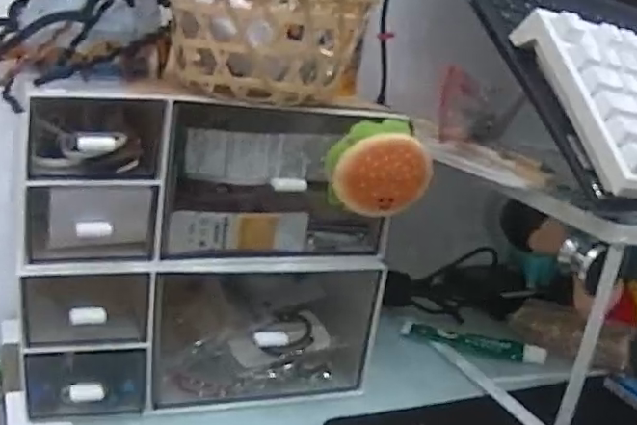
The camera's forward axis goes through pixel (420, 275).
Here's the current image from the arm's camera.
Report x, y, z in cm for the burger plush, relative to the camera, with axes x right, y down, z forward.
-1.5, -6.5, 38.5
